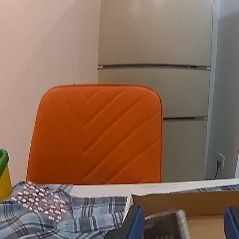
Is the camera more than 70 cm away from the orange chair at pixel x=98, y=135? No.
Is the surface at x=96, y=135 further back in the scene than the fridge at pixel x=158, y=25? No.
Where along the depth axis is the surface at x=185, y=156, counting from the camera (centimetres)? ~101.7 cm.
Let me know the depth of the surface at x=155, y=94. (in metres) ~0.429 m.
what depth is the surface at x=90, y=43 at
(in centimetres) ~139.4 cm.
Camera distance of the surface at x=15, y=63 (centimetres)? ~142.7 cm.
